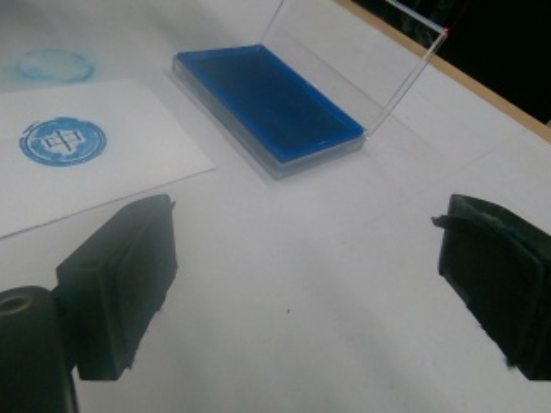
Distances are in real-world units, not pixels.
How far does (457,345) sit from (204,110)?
0.710 ft

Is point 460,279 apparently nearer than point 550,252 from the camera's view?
No

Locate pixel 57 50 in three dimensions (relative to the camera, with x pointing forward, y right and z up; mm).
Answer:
(276, -161, 115)

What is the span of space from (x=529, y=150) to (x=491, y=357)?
0.26 m

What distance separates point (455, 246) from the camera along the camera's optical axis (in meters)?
0.09

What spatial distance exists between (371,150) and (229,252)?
0.15 metres

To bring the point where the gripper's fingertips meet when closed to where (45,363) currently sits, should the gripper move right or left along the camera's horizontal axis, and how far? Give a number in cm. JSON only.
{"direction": "left", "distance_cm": 4.0}

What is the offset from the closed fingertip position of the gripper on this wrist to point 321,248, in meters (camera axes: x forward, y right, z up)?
(0.098, 0.016, -0.017)

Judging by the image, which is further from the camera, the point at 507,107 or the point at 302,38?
the point at 507,107

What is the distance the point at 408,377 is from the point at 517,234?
12.1cm

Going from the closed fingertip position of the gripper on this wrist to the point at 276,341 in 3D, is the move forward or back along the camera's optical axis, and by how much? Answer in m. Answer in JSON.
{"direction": "forward", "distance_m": 0.054}

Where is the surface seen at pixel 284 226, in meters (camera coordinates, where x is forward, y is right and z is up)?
(0.215, 0.005, -0.011)

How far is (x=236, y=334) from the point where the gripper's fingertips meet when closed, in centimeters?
7.7

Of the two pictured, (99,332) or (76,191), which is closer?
(99,332)

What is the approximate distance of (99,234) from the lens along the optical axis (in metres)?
0.07

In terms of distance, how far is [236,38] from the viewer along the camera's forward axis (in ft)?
1.20

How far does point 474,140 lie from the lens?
1.139ft

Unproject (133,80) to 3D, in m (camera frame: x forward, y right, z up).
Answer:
(0.275, -0.104, 0.093)

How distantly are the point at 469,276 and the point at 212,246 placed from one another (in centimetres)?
13.1

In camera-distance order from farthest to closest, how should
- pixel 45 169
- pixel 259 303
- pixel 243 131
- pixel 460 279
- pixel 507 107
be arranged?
pixel 507 107
pixel 243 131
pixel 45 169
pixel 259 303
pixel 460 279

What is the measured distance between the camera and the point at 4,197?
182 millimetres

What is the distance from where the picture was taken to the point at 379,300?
196mm

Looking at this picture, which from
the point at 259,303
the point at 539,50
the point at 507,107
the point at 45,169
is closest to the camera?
the point at 259,303

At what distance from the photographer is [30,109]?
0.23 meters

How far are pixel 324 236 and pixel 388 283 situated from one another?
4.3cm

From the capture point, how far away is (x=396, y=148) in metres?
0.30

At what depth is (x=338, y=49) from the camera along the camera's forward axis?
0.35 meters
